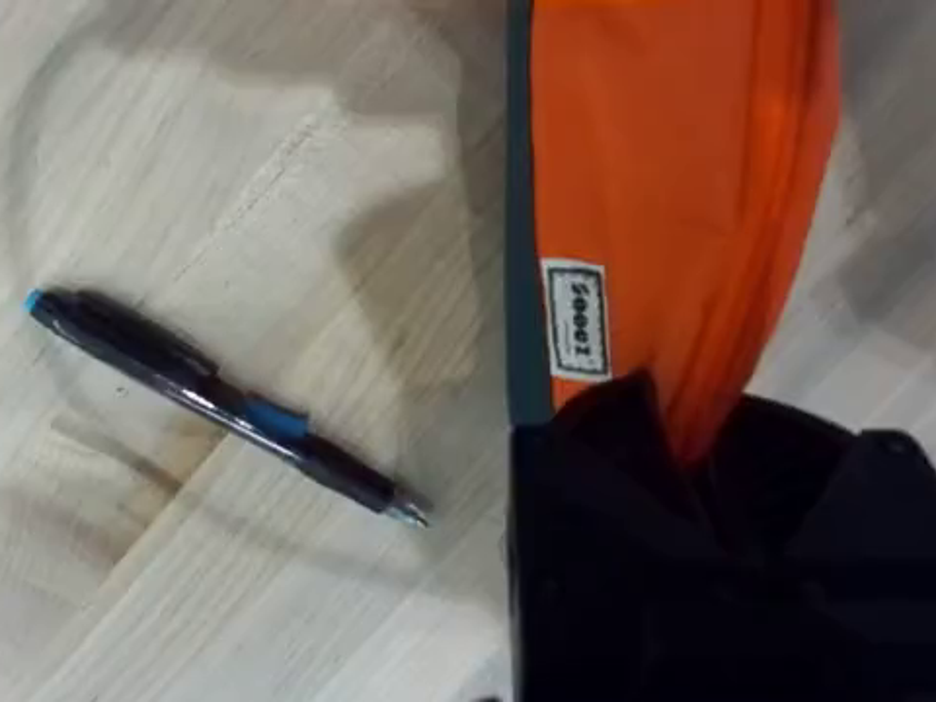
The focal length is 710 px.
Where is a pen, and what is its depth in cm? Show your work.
Position in the image: (119, 338)
Edge pixels: (36, 290), (422, 507)
Size in pixels = √((422 − 36)² + (507 − 290)²) = 443 px
Real size ≈ 14.3 cm
Distance = focal length × real size / size in pixels = 710 × 14.3 / 443 = 22.9 cm
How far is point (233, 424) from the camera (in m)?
0.236
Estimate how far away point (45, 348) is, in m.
0.225
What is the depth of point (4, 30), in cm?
20.0
